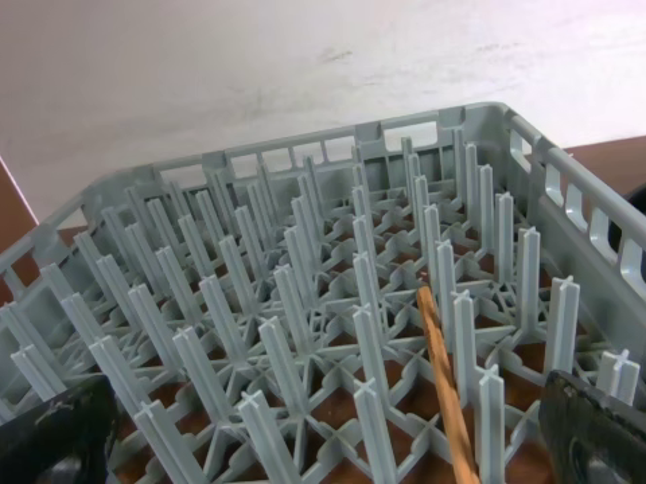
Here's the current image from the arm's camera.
Please tell me the depth of the point at column 140, row 296 as seen from the camera. Report lengths in centimetres.
30.6 centimetres
What depth does the camera see the point at column 3, row 144 at? Report lengths in centimetres.
64.1 centimetres
How far away from the viewer does the point at column 199, row 89 sit? Report lengths in centimetres.
57.9 centimetres
How far is the point at column 302, row 129 from me, looking through this camera? Report lengths in centimetres.
59.5 centimetres
What is the Euclidean distance between the point at column 351, row 170 and the point at column 159, row 382? Report lengths in centimetres.
31.7 centimetres
